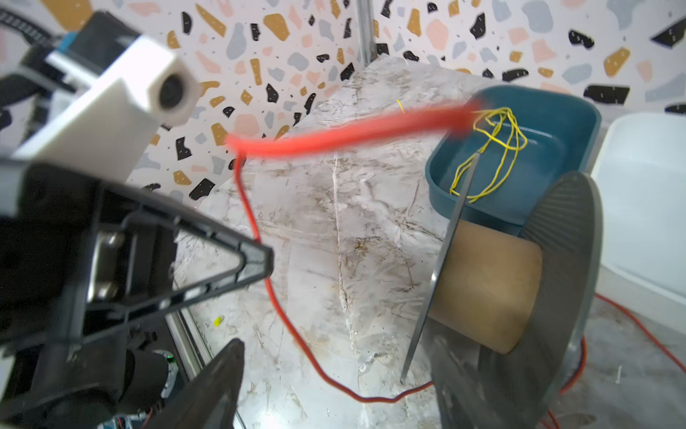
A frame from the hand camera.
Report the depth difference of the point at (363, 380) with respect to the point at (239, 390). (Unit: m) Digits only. 0.185
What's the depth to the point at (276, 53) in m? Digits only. 0.548
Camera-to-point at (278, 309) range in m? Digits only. 0.342
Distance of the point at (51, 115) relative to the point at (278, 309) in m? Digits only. 0.289
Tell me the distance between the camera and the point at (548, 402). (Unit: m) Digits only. 0.116
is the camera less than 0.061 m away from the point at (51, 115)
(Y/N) N.
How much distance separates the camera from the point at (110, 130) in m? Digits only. 0.121
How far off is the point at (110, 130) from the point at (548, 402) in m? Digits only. 0.248
